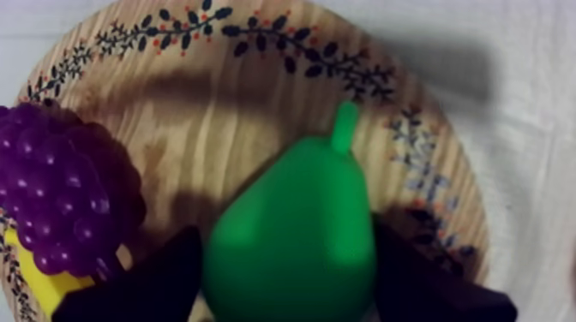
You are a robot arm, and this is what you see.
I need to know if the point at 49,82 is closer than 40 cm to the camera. Yes.
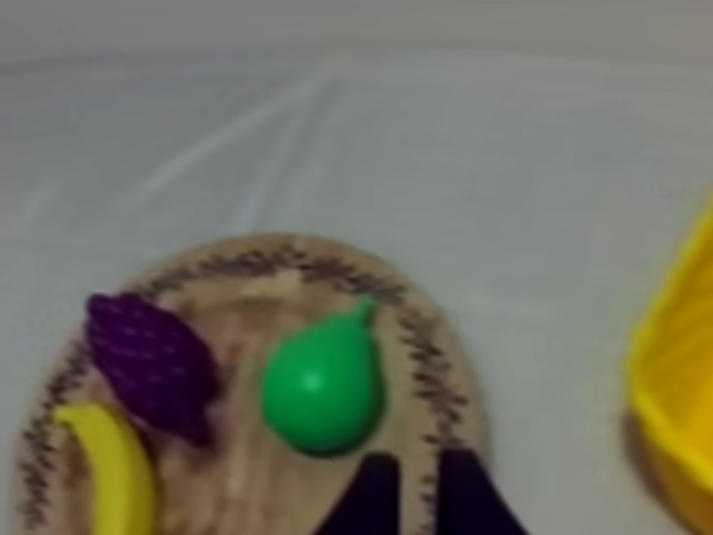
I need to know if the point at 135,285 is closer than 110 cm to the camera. Yes.
